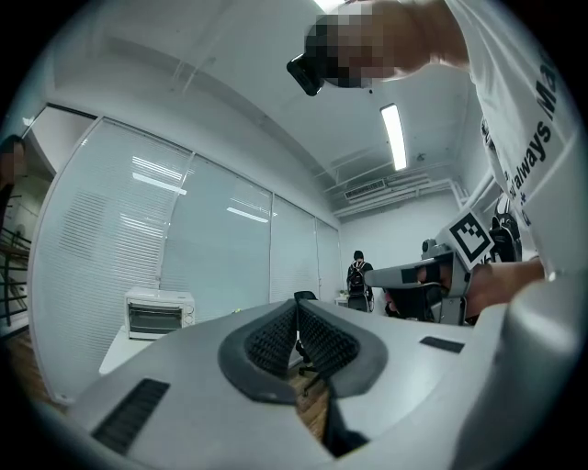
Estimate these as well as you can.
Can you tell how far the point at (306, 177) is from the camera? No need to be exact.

277 cm.

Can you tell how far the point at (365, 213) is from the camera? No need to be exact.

336 cm.

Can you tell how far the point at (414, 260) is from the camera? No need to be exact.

237 cm.

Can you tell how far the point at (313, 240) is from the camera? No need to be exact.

245 cm.

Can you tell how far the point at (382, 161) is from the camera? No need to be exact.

245 cm.

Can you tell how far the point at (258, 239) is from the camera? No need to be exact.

154 cm.

